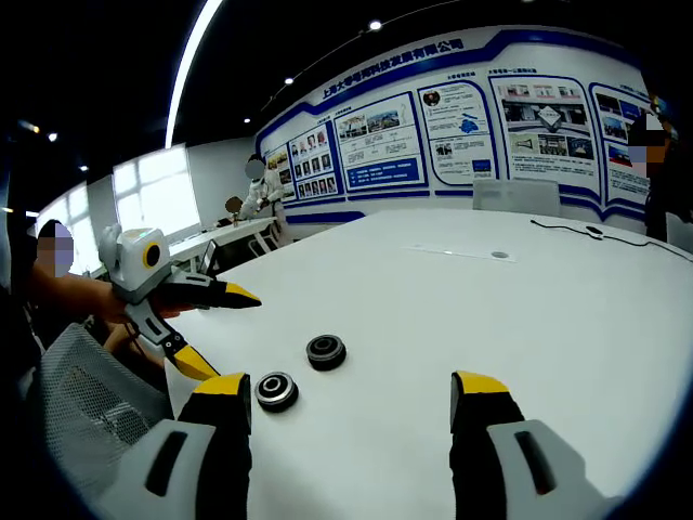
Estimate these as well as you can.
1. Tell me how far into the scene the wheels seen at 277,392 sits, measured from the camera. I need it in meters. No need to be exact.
0.2 m.
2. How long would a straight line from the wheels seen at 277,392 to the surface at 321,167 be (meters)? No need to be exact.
3.2 m.
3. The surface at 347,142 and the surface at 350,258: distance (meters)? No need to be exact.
2.5 m.
